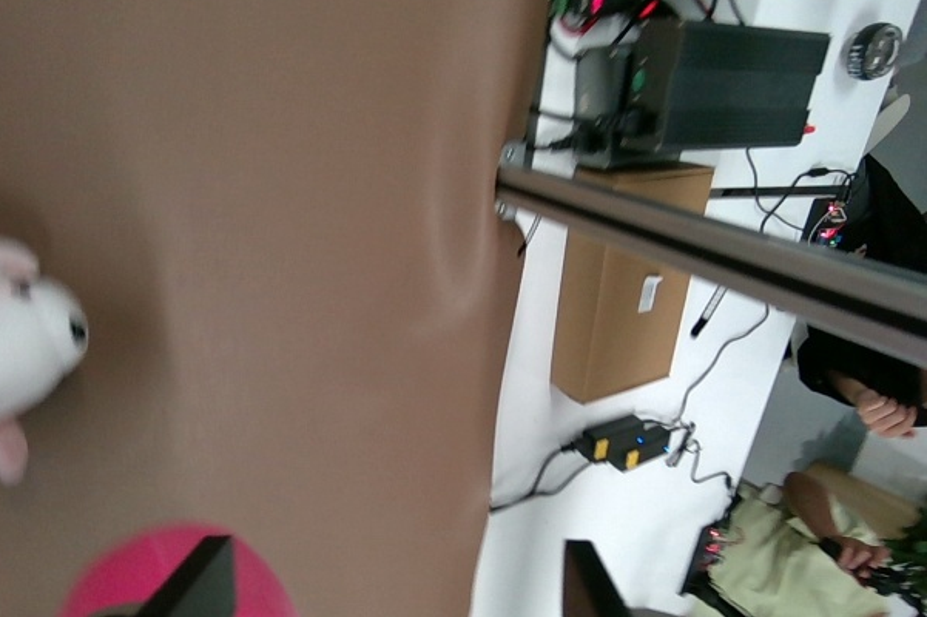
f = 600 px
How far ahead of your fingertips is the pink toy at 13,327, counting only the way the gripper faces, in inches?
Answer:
About 7.1 inches.
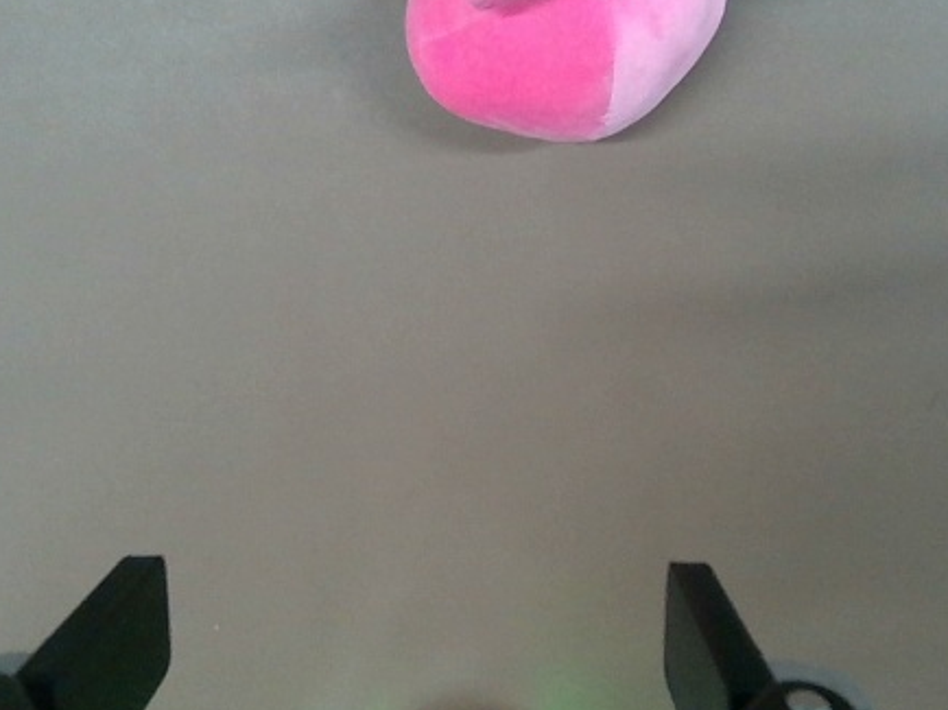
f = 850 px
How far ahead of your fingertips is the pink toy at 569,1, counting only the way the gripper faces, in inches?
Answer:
About 10.3 inches.
